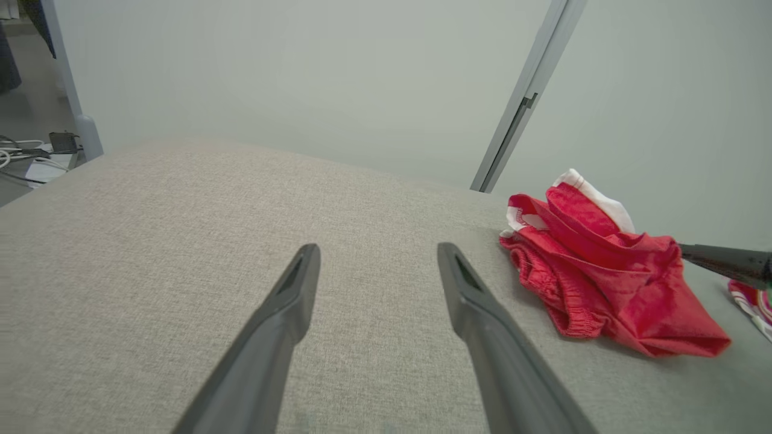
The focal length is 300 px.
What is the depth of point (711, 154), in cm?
70.9
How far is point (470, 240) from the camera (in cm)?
32.6
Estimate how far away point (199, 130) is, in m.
0.681
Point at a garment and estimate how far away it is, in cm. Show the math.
Location: (603, 283)
Opposite edges: (554, 183), (650, 356)
Span in the image = √((650 − 554)² + (356 − 183)²) = 198 px
Physical span ≈ 16.5 cm
Depth = focal length × physical span ÷ span in the image = 300 × 16.5 ÷ 198 = 25.0 cm
